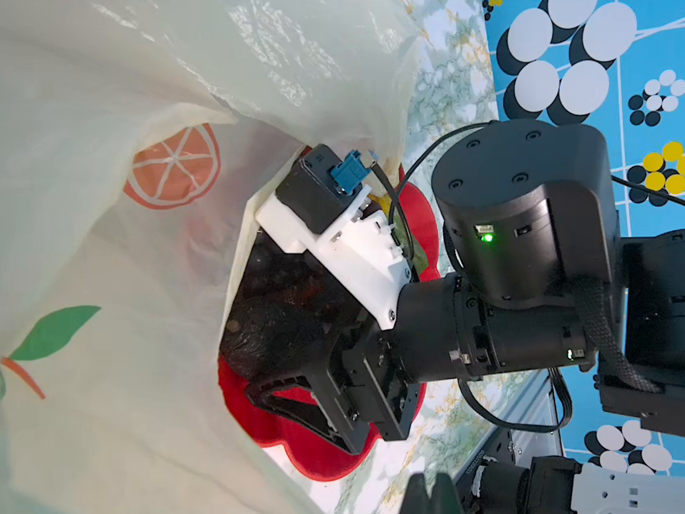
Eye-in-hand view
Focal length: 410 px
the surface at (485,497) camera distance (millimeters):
471
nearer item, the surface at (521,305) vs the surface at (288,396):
surface at (521,305)
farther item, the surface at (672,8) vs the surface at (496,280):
surface at (672,8)
